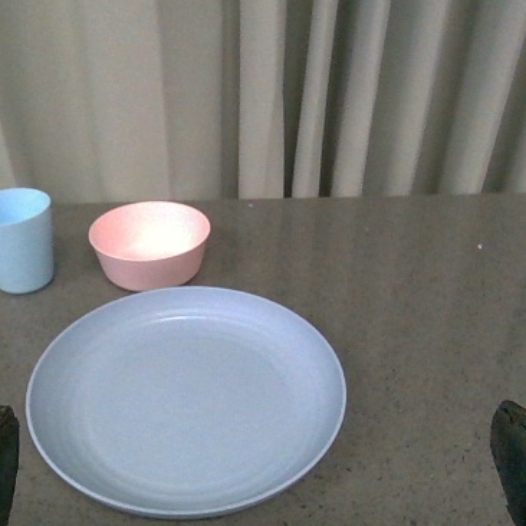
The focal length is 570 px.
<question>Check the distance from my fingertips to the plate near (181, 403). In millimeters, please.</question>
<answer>324 millimetres</answer>
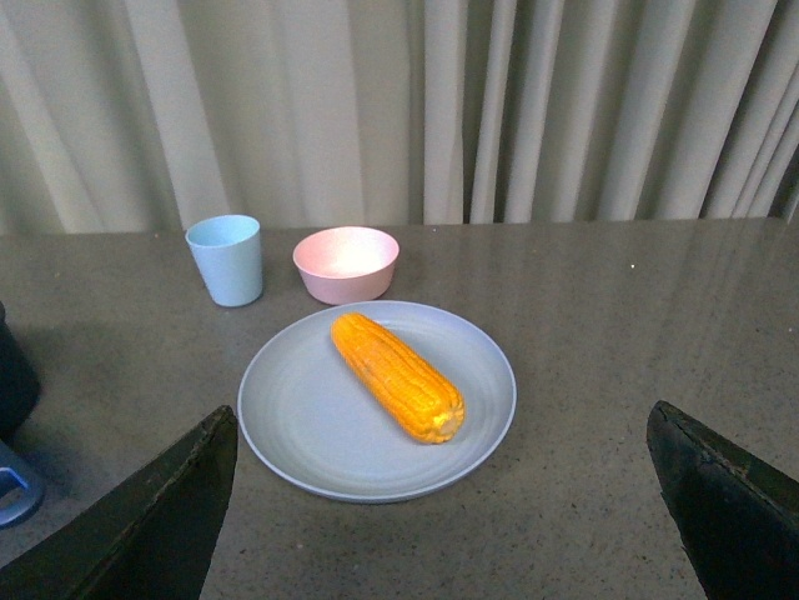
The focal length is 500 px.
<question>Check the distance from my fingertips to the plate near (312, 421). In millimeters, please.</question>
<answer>320 millimetres</answer>
